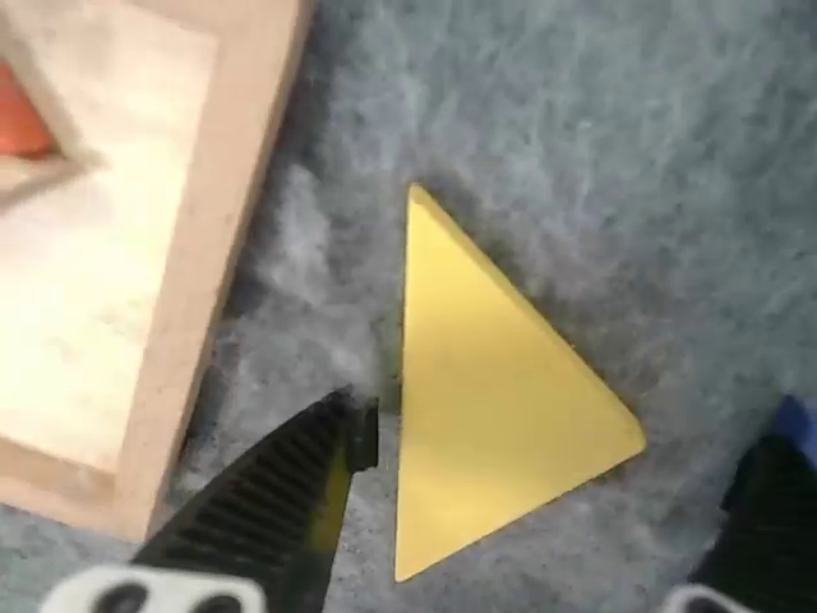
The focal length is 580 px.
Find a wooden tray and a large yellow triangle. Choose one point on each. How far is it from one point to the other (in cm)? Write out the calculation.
Wooden tray: pixel (160, 95), depth ≈ 9.3 cm
Large yellow triangle: pixel (512, 422), depth ≈ 11.7 cm
Difference in the image plane ≈ 8.4 cm
Depth difference = 11.7 − 9.3 = 2.4 cm
Distance = √(difference in the image plane² + depth difference²) = √(8.4² + 2.4²) = 8.7 cm
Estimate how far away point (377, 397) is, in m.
0.122
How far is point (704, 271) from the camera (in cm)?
10.6
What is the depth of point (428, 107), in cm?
9.4
